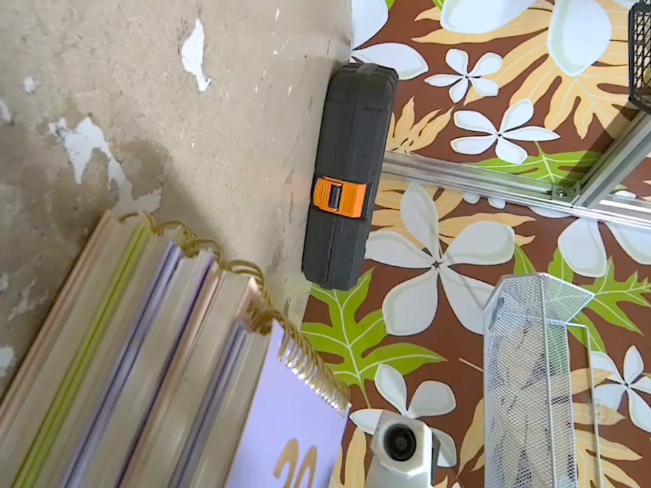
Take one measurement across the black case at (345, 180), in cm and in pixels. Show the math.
True size ≈ 24.5 cm
Endpoints: (326, 288), (366, 63)
Apparent size = √((366 − 326)² + (288 − 63)²) = 229 px
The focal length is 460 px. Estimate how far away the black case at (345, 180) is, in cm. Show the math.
Depth = focal length × true size / apparent size = 460 × 24.5 / 229 = 49.2 cm
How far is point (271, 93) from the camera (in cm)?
30.1
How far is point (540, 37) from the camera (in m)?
0.545
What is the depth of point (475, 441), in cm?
62.9
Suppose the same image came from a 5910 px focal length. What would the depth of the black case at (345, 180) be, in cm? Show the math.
Depth = focal length × true size / apparent size = 5910 × 24.5 / 229 = 632.3 cm
